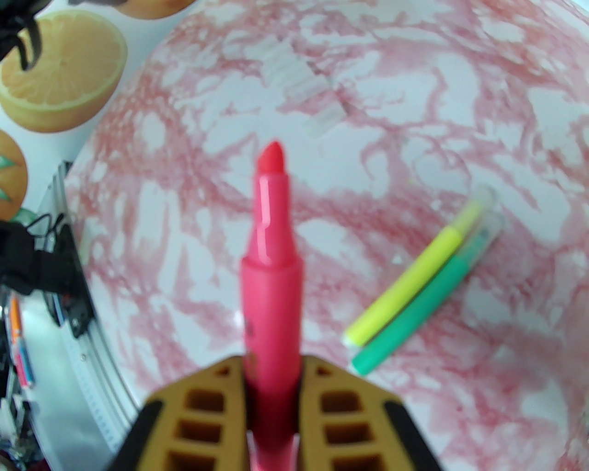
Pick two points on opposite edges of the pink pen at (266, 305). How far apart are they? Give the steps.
Real size: about 1.4 cm
Opposite edges: (242, 305), (301, 305)
Size in pixels = 301 - 242 = 59 px
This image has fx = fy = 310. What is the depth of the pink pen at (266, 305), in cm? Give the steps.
Depth = focal length * real size / size in pixels = 310 * 1.4 / 59 = 7.4 cm
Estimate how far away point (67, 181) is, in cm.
49.2
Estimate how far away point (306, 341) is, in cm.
20.1
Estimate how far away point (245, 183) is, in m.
0.263
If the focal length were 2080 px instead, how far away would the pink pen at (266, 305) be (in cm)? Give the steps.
Depth = focal length * real size / size in pixels = 2080 * 1.4 / 59 = 49.4 cm
